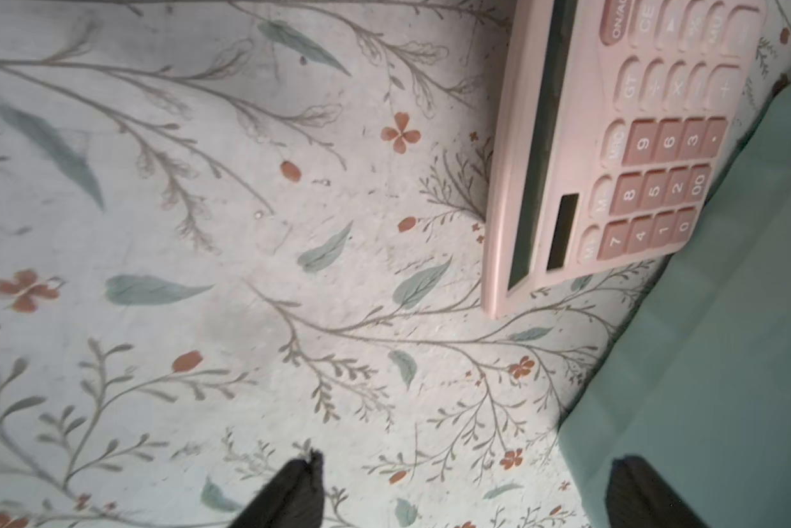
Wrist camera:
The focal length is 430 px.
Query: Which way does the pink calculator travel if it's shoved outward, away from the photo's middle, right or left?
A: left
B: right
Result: B
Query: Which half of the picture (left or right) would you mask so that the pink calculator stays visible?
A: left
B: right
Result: A
